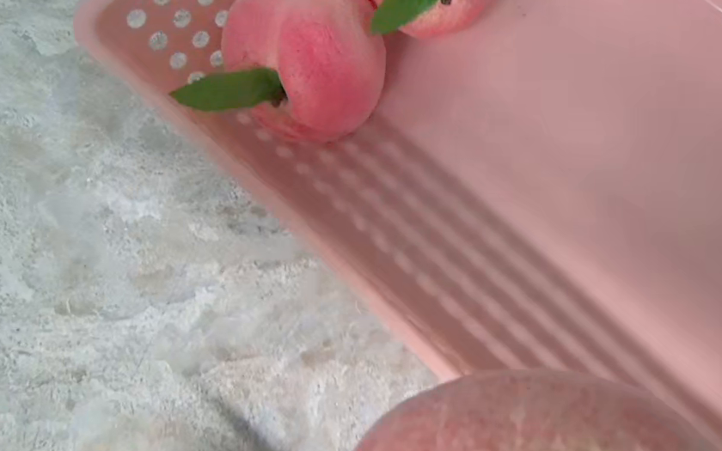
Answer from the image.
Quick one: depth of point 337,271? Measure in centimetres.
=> 22.0 cm
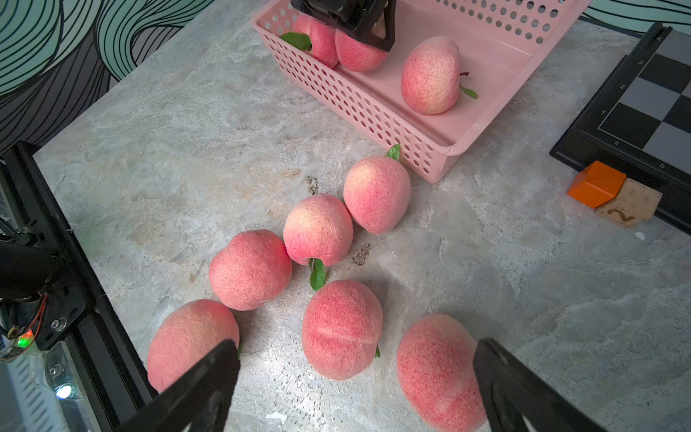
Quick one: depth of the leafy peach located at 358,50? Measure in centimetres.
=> 31.1 cm
